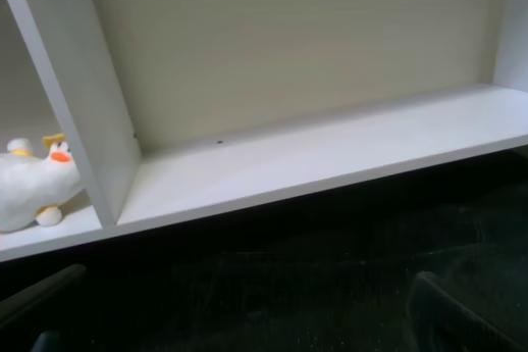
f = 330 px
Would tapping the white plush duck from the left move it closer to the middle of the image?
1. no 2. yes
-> 2
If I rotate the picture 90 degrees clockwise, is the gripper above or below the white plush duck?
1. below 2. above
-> 1
